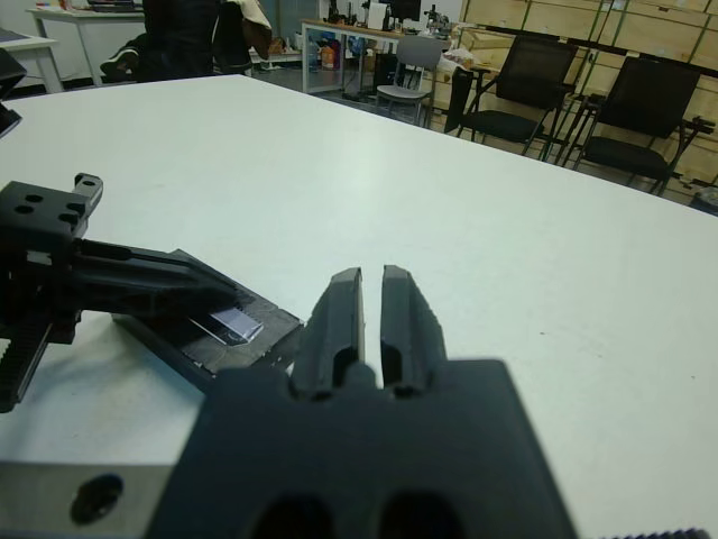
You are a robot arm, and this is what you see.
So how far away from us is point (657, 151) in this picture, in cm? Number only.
198.9
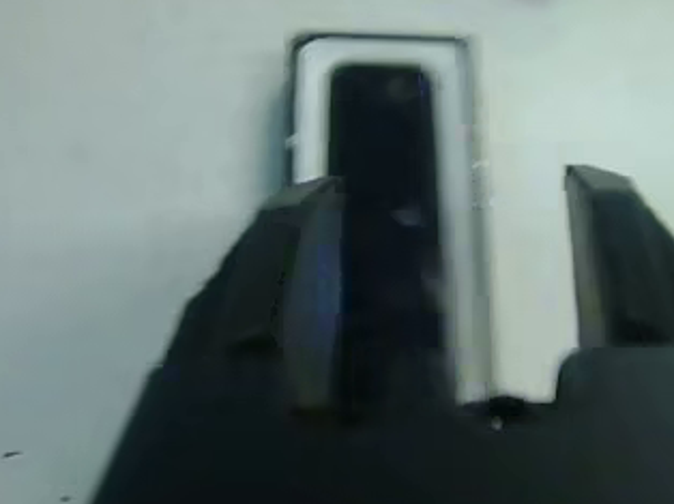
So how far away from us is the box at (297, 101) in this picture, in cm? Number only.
15.9
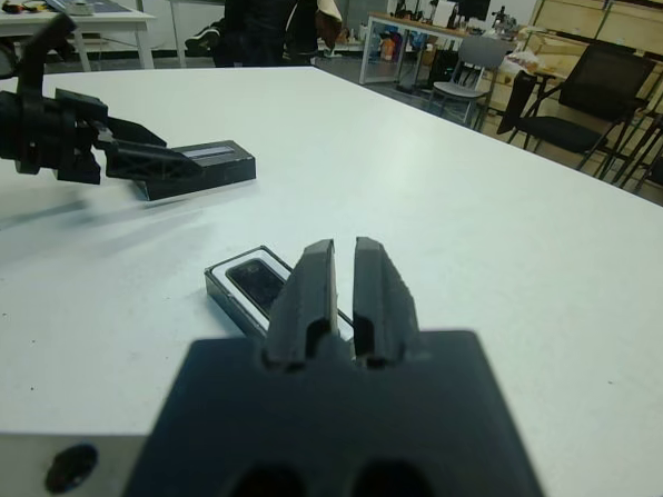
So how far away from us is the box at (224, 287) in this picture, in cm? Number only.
21.2
